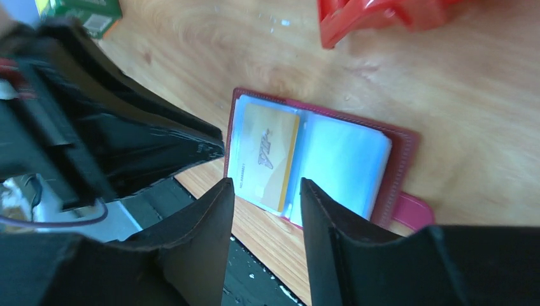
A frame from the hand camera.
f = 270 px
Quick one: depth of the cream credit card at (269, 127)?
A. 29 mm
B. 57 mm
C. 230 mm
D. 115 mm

C

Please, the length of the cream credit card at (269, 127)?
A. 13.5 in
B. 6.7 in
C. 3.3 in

C

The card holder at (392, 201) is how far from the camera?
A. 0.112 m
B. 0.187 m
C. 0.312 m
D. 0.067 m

B

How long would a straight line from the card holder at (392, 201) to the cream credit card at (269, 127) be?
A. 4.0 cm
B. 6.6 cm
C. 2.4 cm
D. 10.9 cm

D

